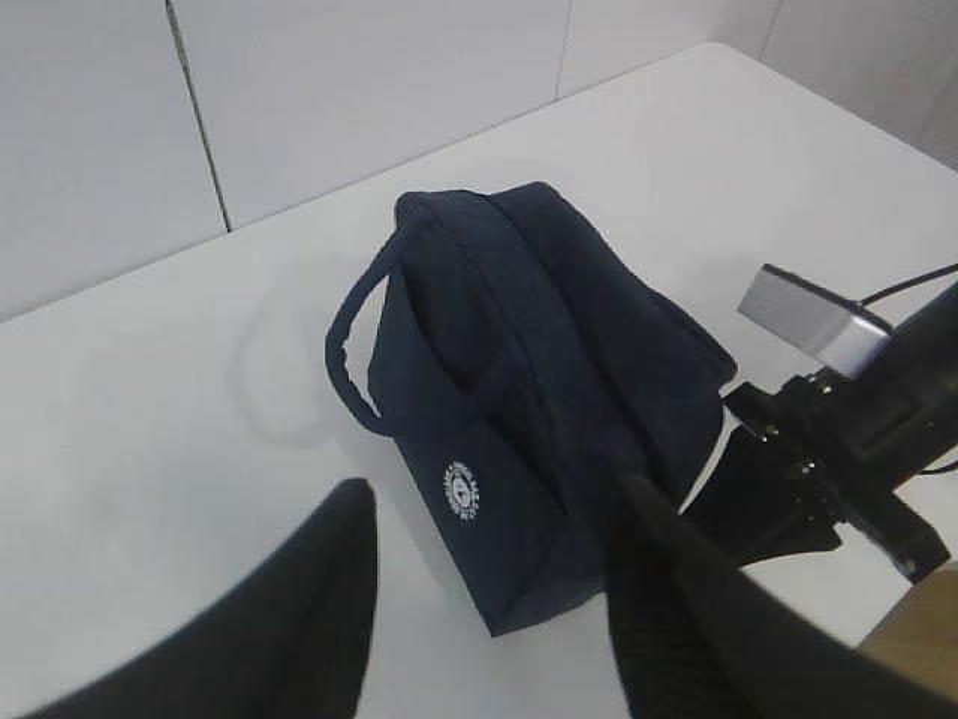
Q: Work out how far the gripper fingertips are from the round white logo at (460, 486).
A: 30.2 cm.
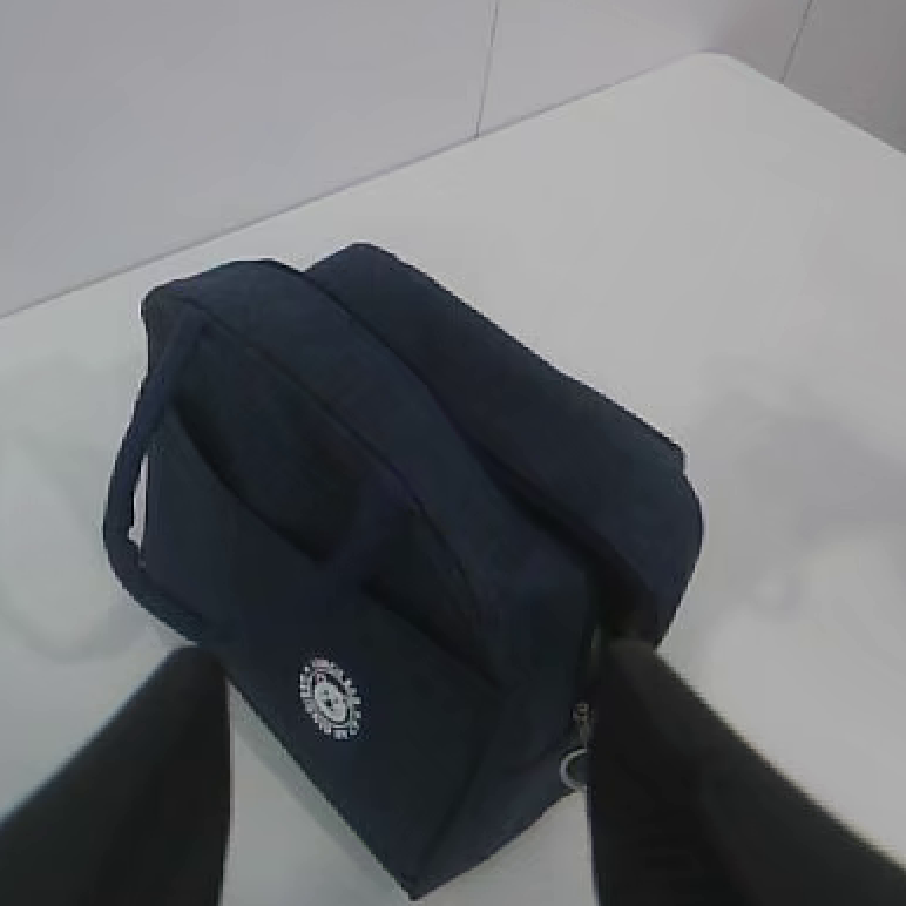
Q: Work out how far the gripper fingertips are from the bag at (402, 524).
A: 26.2 cm.
